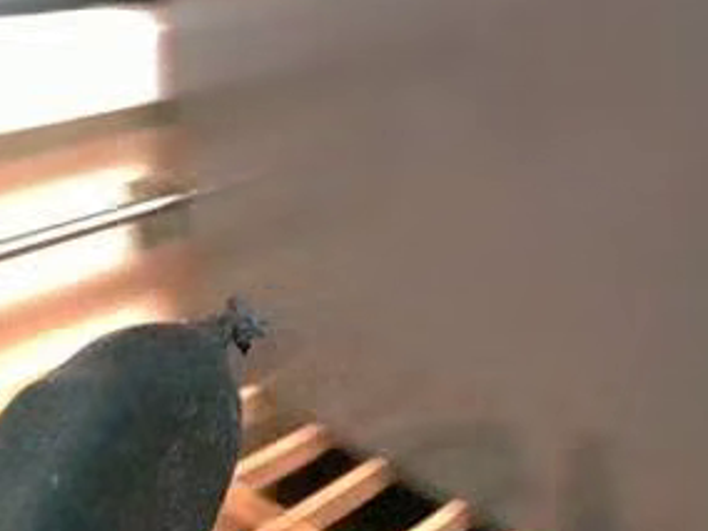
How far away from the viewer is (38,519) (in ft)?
0.218

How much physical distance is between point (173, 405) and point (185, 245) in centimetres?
40.3

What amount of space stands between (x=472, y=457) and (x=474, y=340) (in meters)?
0.053

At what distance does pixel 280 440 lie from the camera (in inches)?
18.09

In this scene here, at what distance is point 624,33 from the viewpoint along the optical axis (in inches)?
11.31

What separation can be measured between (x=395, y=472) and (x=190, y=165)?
162mm

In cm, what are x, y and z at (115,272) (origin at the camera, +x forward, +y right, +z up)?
(53.7, -12.0, -0.4)

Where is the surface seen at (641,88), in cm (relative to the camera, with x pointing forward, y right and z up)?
(28.9, 8.5, 5.2)

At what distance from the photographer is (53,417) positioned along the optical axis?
0.077m

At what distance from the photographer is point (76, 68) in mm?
494

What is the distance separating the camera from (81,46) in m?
0.508

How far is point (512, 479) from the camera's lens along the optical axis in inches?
15.24

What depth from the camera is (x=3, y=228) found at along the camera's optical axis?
0.505m

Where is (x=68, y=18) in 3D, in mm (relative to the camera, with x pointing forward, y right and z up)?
(537, -144, 127)

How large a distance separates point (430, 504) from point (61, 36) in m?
0.291

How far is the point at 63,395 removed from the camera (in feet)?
0.262
